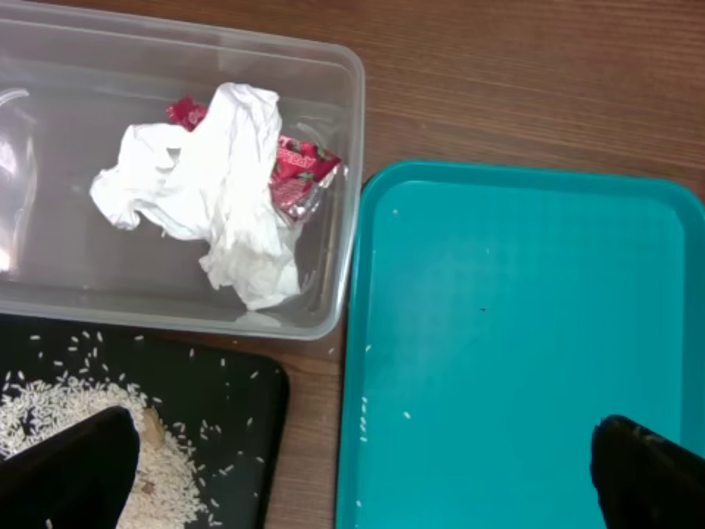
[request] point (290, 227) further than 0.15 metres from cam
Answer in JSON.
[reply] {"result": true}
